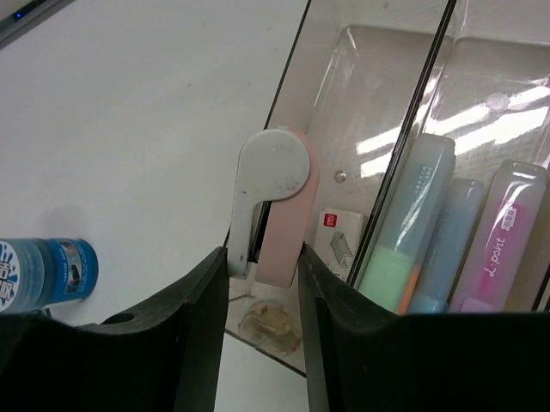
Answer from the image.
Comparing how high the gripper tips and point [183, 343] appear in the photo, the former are higher.
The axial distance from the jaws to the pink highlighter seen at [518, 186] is 5 centimeters.
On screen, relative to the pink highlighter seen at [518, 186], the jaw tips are lower.
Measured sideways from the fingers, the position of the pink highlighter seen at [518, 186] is 14 centimeters right.
